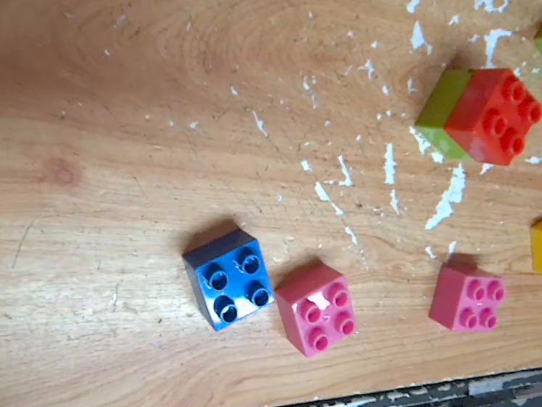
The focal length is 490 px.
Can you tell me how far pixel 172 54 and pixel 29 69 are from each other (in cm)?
5.7

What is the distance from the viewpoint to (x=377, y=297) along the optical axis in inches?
11.22

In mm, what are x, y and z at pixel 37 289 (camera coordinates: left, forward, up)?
(99, 196, -34)

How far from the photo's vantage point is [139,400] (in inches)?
8.87

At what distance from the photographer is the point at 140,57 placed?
20.2 centimetres

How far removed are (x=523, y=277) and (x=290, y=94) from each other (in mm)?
213

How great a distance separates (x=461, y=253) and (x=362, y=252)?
0.075 m

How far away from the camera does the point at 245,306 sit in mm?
221

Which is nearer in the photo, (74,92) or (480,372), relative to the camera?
(74,92)

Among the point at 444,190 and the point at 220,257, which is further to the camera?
the point at 444,190

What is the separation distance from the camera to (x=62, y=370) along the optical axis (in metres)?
0.206

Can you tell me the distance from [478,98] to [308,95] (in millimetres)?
80

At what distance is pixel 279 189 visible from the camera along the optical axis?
24.3cm

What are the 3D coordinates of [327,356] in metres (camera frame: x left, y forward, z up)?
(-0.031, 0.274, -0.082)

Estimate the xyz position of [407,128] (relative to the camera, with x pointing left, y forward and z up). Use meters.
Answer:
(-0.071, 0.274, 0.036)

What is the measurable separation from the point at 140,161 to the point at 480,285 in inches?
7.92

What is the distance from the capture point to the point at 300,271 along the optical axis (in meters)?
0.257

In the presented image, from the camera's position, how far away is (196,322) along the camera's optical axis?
9.19 inches

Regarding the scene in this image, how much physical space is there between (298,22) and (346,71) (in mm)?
34

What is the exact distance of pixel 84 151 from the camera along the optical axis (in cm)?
19.7

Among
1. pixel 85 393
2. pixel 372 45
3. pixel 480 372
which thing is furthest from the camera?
pixel 480 372

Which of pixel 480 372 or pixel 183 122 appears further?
pixel 480 372

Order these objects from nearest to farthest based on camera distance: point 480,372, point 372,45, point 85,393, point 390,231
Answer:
point 85,393 → point 372,45 → point 390,231 → point 480,372
